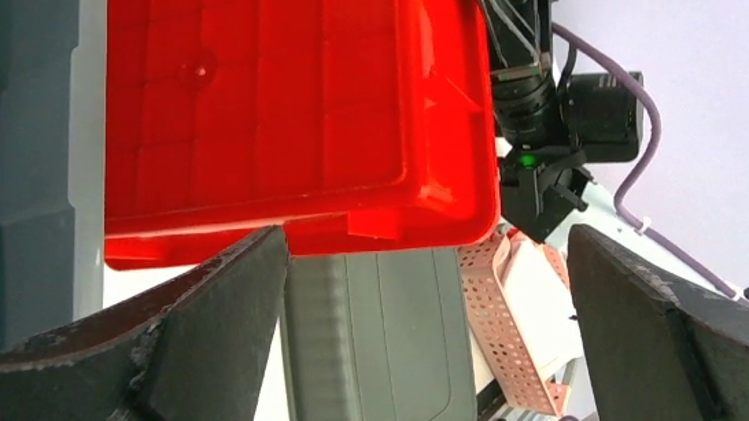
Does the red crate at (273, 91) sit on the left-hand side of the gripper in this picture?
yes
Along the approach direction, how far is the red crate at (273, 91) past the fingertips? No need to be exact.
roughly 10 cm
